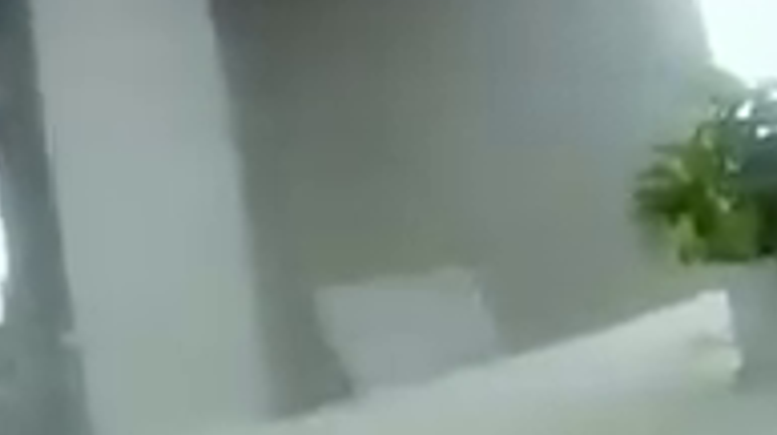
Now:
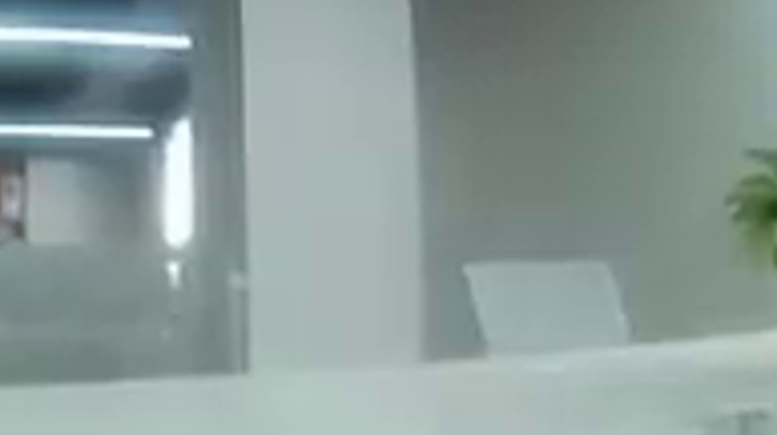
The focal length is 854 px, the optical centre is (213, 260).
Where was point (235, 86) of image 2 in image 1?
[38, 124]
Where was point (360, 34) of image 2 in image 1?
[164, 53]
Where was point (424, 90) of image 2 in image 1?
[235, 103]
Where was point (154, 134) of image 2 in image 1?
out of view
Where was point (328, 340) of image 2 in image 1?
[169, 379]
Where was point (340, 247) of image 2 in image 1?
[168, 280]
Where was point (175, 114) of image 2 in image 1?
out of view
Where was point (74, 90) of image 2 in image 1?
out of view
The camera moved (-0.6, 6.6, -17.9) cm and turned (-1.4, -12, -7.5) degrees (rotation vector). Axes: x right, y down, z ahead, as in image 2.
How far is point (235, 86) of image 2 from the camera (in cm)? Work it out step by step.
In image 1: (38, 124)
Lens distortion: small
Without the rotation = (38, 124) rotated by (1.4, 12, 7.5) degrees = (239, 95)
Shift in y = 95 - 86 = 9 px, too small to triangulate
Depth by eye ~ 302.3 cm
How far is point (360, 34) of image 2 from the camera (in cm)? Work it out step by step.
In image 1: (164, 53)
Lens distortion: too large to triangulate
Depth by eye ~ 309.7 cm
